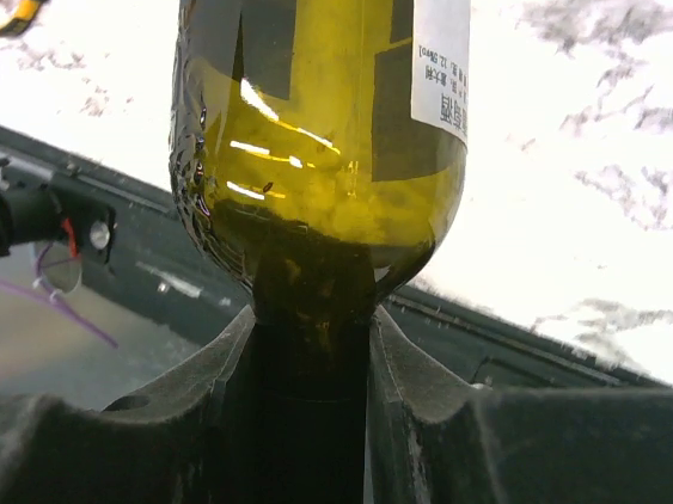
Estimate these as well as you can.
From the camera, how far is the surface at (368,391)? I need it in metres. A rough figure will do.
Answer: 0.12
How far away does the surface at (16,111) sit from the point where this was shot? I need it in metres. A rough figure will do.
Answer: 0.56
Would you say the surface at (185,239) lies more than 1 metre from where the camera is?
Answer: no
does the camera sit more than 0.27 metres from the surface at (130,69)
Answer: yes
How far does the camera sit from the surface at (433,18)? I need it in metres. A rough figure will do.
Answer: 0.10
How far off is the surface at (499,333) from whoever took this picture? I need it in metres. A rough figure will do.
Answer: 0.35
